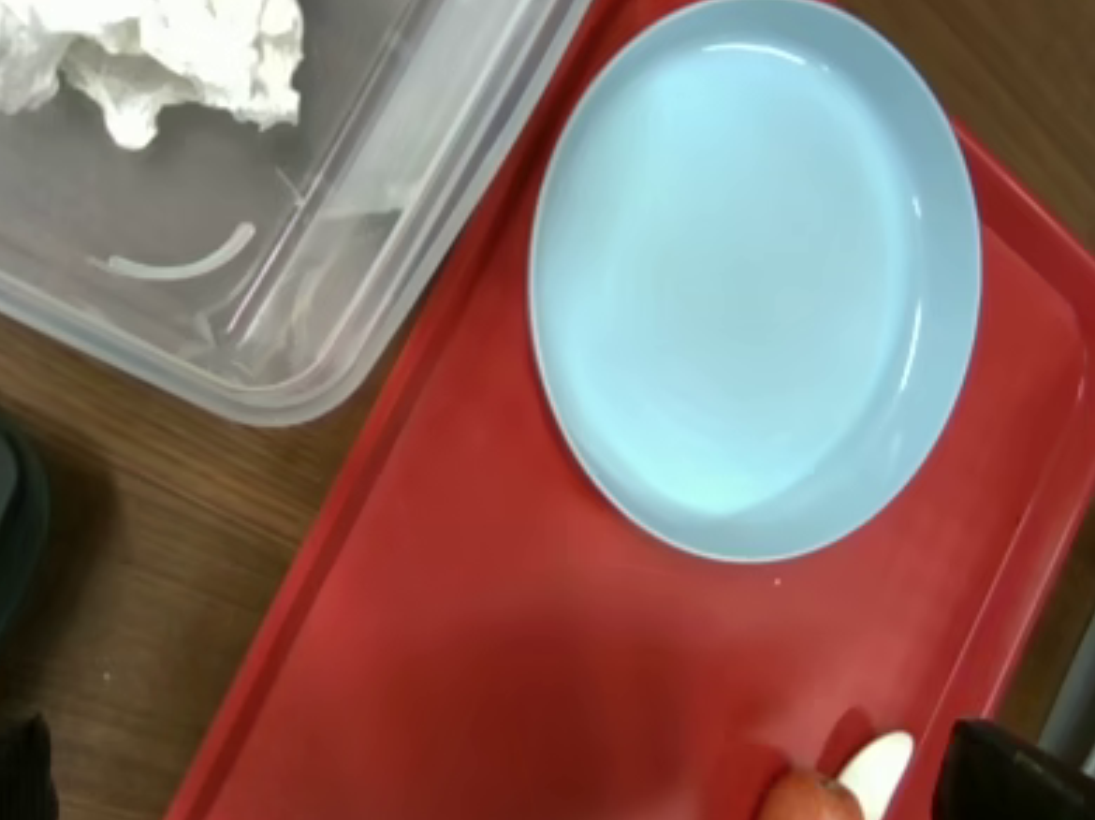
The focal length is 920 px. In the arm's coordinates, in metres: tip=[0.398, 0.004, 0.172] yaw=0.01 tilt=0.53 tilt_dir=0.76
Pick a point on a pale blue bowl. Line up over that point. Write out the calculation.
Pale blue bowl: at (759, 228)
Spot straight below the gripper: (247, 496)
Offset right in the image ≈ 0.174 m
Offset up in the image ≈ 0.085 m
Image right, in the arm's axes = (cos(yaw), sin(yaw)) = (cos(0.01), sin(0.01)) = (1.000, 0.010)
Image up, in the arm's axes = (-sin(yaw), cos(yaw)) = (-0.010, 1.000)
Move = offset right × image right + offset up × image up = 0.174 × (1.000, 0.010) + 0.085 × (-0.010, 1.000) = (0.173, 0.087) m
Goal = tip + move = (0.398, 0.004) + (0.173, 0.087) = (0.571, 0.091) m
Length of the move = √(0.173² + 0.087²) = 0.194 m
Lined up before the move (within 0.02 m)? 0.194 ≥ 0.02, so no
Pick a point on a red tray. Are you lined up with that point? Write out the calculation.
Red tray: at (534, 692)
Spot straight below the gripper: (247, 496)
Offset right in the image ≈ 0.092 m
Offset up in the image ≈ -0.072 m
Image right, in the arm's axes = (cos(yaw), sin(yaw)) = (cos(0.01), sin(0.01)) = (1.000, 0.010)
Image up, in the arm's axes = (-sin(yaw), cos(yaw)) = (-0.010, 1.000)
Move = offset right × image right + offset up × image up = 0.092 × (1.000, 0.010) + (-0.072) × (-0.010, 1.000) = (0.093, -0.071) m
Goal = tip + move = (0.398, 0.004) + (0.093, -0.071) = (0.491, -0.067) m
Length of the move = √(0.093² + (-0.071)²) = 0.117 m
Lined up (within 0.02 m)? 0.117 ≥ 0.02, so no
